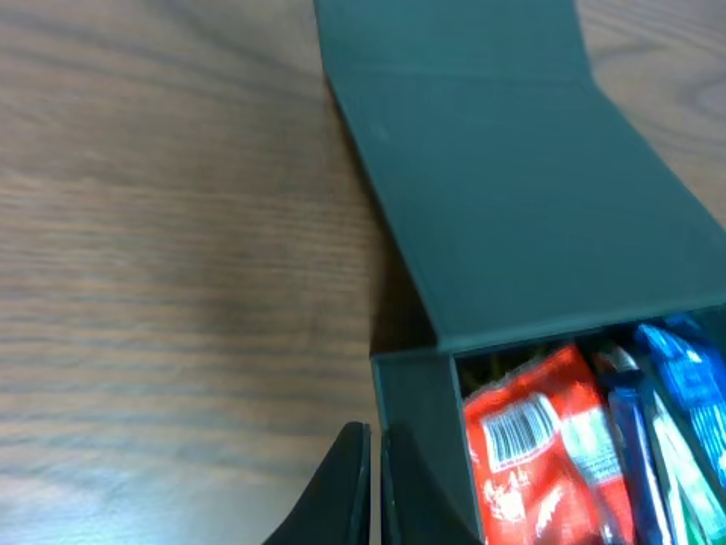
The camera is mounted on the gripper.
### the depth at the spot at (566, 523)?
8 inches.

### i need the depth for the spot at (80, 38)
9 inches.

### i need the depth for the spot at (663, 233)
10 inches.

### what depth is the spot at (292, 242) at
10 inches.

